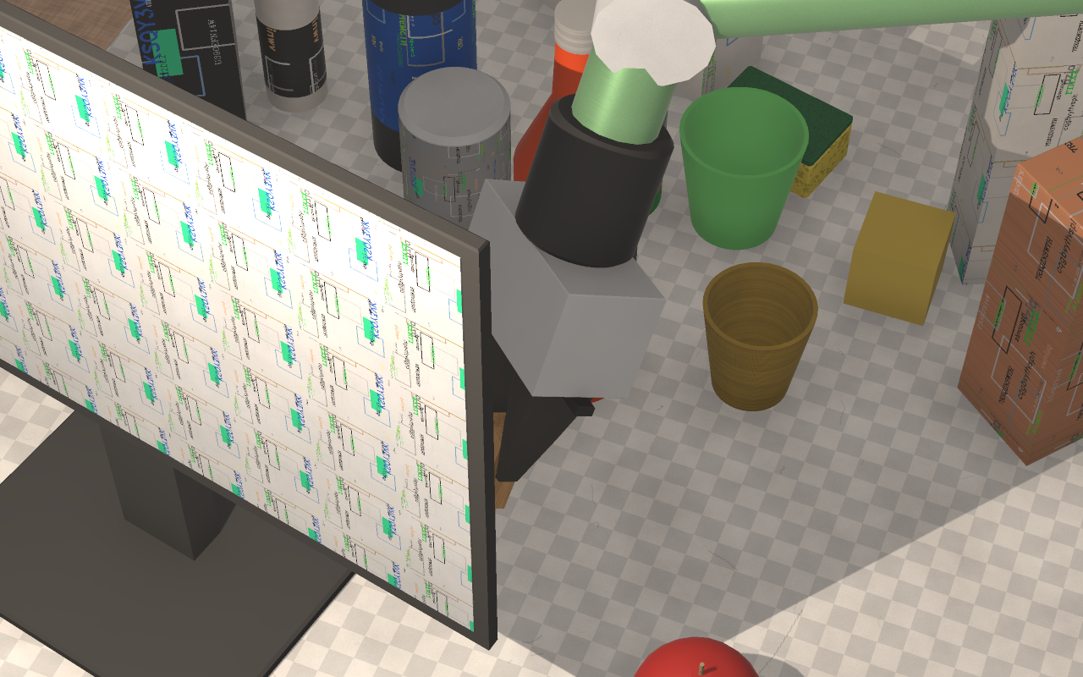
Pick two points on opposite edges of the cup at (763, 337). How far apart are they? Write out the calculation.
Real size ≈ 9.3 cm
Endpoints: (755, 262), (771, 406)
Size in the image = √((771 - 755)² + (406 - 262)²) = 145 px
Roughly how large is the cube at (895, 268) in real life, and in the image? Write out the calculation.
Real size ≈ 7.8 cm
Endpoints: (882, 314), (914, 202)
Size in the image = √((914 - 882)² + (314 - 202)²) = 116 px
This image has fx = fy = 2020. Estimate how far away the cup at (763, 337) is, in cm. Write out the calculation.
Depth = focal length · real size / size in the image = 2020 · 9.3 / 145 = 129.6 cm
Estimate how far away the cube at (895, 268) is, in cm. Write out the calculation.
Depth = focal length · real size / size in the image = 2020 · 7.8 / 116 = 135.8 cm
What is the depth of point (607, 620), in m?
1.204
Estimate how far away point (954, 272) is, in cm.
138.1
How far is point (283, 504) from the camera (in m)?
1.068
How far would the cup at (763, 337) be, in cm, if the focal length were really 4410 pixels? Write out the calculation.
Depth = focal length · real size / size in the image = 4410 · 9.3 / 145 = 282.8 cm
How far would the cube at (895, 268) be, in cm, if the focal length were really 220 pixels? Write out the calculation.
Depth = focal length · real size / size in the image = 220 · 7.8 / 116 = 14.8 cm
